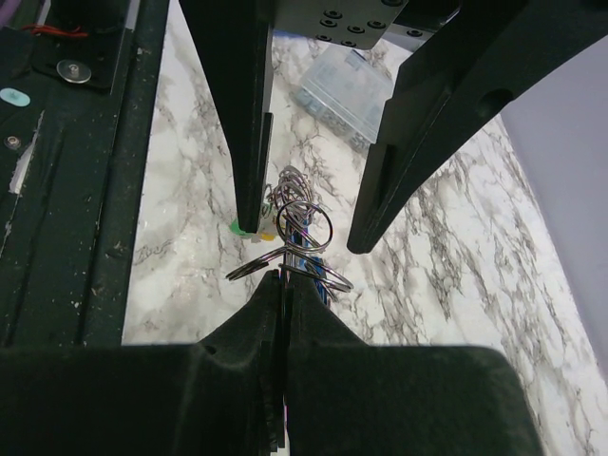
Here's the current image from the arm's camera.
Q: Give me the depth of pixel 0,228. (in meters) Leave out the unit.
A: 0.290
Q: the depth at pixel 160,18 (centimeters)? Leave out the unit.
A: 47.4
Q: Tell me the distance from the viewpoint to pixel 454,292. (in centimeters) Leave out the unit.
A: 50.8
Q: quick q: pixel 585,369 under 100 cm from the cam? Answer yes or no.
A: yes
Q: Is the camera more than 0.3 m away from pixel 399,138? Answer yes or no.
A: no
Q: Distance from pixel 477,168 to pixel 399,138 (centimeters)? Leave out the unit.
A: 62.9
